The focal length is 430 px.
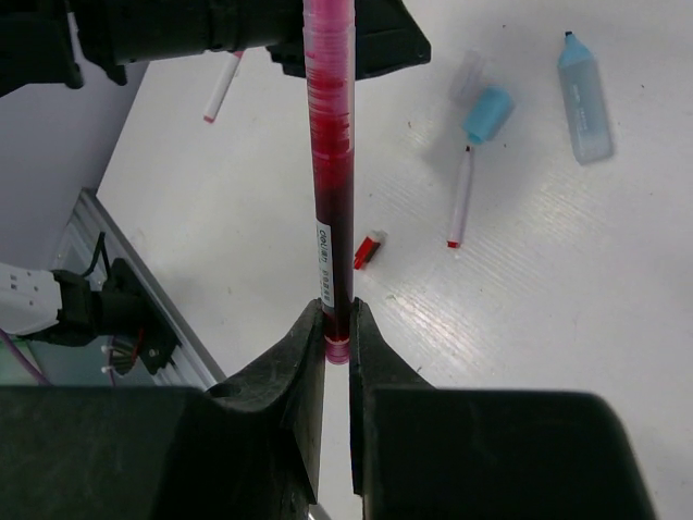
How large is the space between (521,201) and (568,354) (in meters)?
0.122

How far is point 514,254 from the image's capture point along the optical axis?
34.0cm

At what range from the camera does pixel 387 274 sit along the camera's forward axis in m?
0.404

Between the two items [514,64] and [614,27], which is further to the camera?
[514,64]

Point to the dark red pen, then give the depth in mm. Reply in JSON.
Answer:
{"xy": [330, 162], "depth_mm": 95}

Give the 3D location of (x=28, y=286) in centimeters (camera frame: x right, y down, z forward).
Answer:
(-36.0, 3.0, 48.5)

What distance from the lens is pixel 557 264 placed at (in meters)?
0.321

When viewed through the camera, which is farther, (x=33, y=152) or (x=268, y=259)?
(x=33, y=152)

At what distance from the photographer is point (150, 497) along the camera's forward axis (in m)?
0.029

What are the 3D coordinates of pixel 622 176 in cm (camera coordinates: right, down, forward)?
(19.8, -6.0, 30.0)

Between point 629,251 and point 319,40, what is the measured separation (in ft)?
0.979

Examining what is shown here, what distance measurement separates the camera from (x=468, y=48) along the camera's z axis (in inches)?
14.75

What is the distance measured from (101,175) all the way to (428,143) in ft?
2.153

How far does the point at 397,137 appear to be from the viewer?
16.14 inches

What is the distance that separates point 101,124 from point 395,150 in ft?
1.911

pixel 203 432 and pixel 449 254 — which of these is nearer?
pixel 203 432

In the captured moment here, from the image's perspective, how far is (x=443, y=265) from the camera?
37.3 cm

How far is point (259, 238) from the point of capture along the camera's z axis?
0.509 m
